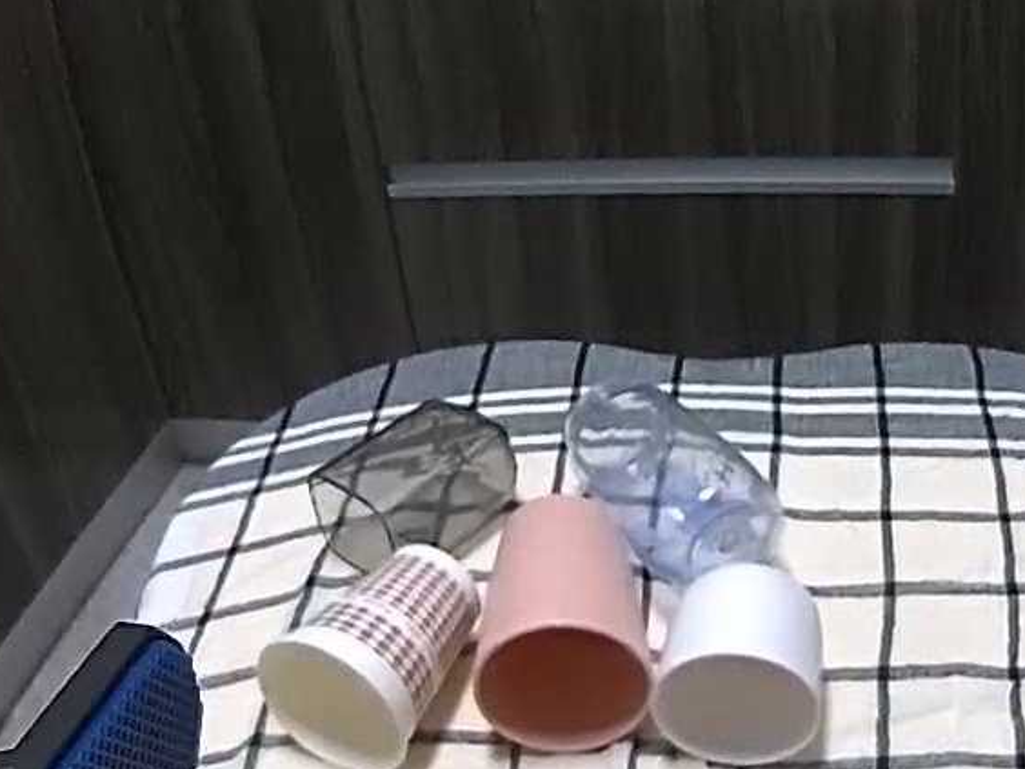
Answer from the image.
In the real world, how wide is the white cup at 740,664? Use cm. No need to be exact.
Looks like 6 centimetres.

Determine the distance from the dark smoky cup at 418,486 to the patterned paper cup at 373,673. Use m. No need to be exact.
I'd say 0.15 metres.

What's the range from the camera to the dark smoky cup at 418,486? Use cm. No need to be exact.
I'd estimate 56 centimetres.

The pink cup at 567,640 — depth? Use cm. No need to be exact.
I'd say 46 centimetres.

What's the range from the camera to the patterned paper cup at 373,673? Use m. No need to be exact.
Maybe 0.42 metres.

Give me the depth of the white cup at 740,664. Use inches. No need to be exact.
Close to 16 inches.

